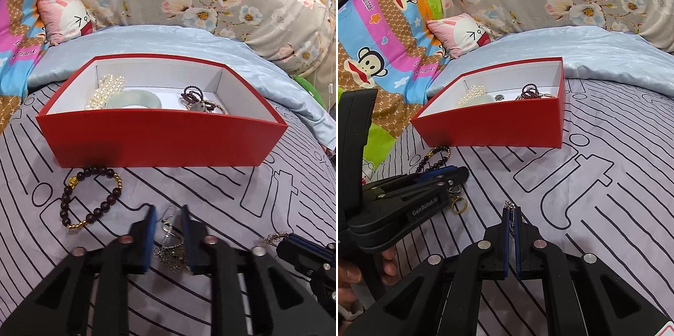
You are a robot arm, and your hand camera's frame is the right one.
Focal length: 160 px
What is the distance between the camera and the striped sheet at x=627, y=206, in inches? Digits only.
4.6
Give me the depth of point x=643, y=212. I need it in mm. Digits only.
105
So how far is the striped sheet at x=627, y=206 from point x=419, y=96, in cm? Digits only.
58.8
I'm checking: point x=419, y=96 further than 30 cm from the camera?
yes
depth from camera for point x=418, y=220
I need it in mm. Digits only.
90
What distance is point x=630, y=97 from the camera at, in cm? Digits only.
20.8
